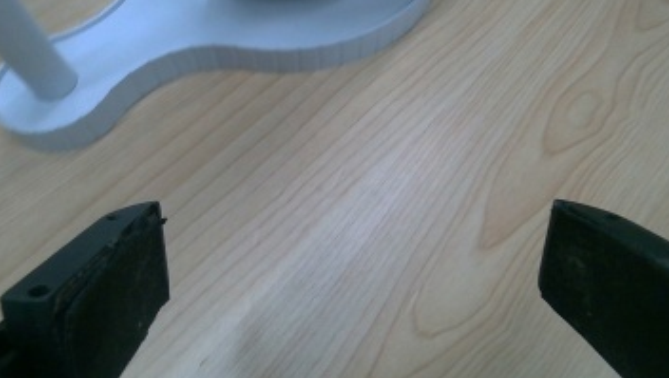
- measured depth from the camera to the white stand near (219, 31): 0.196 m
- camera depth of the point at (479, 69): 0.206 m
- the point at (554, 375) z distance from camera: 0.144 m
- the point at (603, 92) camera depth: 0.202 m
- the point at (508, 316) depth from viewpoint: 0.153 m
